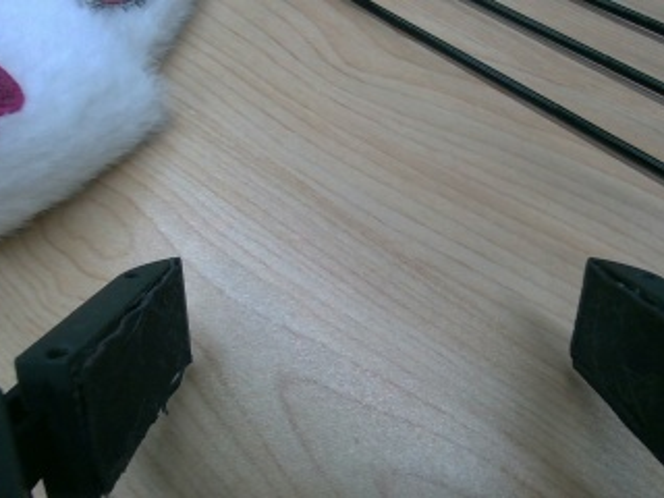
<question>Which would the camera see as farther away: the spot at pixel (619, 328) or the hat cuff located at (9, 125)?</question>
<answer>The hat cuff located at (9, 125)</answer>
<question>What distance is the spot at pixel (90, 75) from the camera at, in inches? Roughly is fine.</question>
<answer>About 5 in</answer>
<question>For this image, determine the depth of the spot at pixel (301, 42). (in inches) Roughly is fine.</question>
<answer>About 6 in</answer>
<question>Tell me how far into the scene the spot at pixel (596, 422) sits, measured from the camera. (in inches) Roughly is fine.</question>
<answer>About 4 in</answer>
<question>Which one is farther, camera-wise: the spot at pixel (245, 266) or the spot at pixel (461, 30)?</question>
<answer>The spot at pixel (461, 30)</answer>
